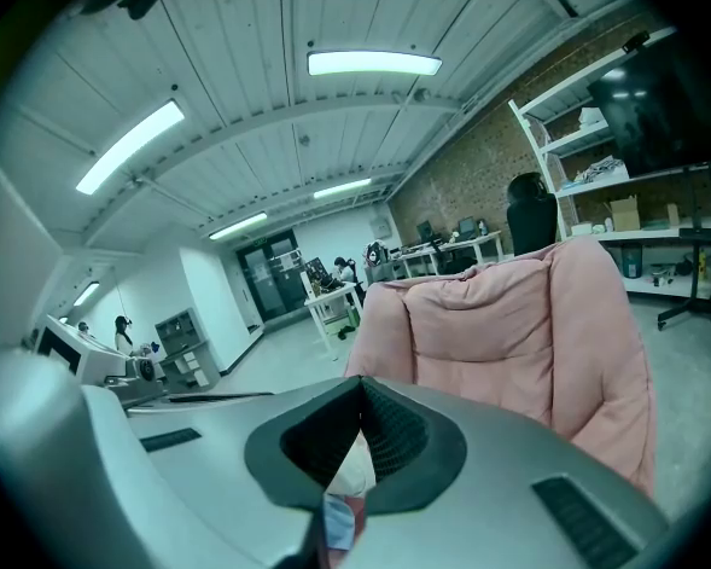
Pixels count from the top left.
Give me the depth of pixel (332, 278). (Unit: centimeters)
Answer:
201.1 centimeters
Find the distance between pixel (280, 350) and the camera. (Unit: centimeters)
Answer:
308.9 centimeters
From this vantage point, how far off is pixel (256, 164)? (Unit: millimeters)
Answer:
2369 millimeters
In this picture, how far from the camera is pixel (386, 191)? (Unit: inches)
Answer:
197.6 inches
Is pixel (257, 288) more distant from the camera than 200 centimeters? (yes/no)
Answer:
yes
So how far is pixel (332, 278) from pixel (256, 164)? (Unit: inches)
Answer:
87.2 inches
